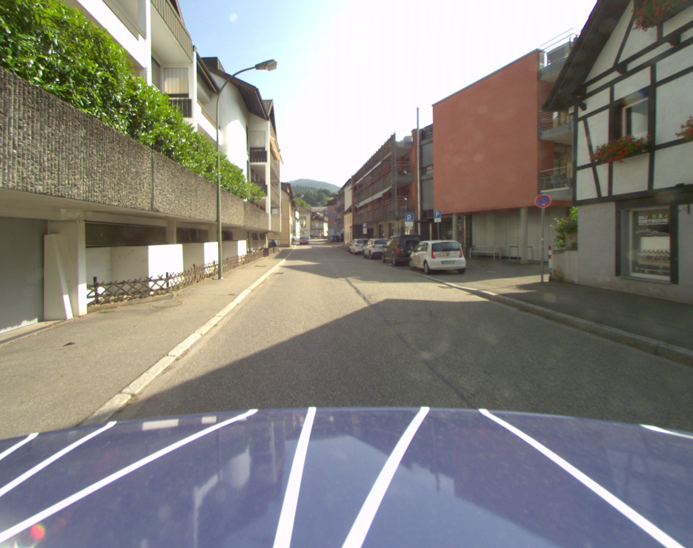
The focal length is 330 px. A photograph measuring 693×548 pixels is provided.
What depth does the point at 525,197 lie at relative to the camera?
17.5 m

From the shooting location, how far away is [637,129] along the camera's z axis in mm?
9893

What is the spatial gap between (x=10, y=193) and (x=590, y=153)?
1249cm

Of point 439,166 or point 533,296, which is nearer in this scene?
point 533,296

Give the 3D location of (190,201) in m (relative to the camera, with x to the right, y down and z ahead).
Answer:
(-4.39, -2.04, 8.77)

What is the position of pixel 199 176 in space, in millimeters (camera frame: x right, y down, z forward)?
(-4620, -3019, 9708)

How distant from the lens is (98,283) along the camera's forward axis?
748 cm

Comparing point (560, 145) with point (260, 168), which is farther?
point (260, 168)

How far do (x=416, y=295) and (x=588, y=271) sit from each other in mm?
4726

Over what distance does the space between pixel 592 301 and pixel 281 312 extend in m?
7.47

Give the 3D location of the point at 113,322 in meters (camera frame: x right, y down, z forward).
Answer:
(-4.87, 1.00, 6.60)

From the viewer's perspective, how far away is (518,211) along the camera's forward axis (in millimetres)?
20552

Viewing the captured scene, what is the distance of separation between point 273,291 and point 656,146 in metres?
10.1

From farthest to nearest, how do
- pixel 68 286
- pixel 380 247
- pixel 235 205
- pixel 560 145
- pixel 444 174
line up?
pixel 380 247 > pixel 444 174 > pixel 560 145 > pixel 235 205 > pixel 68 286

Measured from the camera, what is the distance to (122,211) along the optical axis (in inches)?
218

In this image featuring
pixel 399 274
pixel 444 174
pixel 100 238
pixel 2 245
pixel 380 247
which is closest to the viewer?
pixel 2 245

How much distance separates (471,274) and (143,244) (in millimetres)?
13070

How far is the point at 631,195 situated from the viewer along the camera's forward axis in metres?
8.51

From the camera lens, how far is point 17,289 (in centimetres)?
569

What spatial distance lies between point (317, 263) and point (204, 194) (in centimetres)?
1208

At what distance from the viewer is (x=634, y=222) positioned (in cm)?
888

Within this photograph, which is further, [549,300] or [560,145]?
[560,145]

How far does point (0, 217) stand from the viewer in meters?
4.87
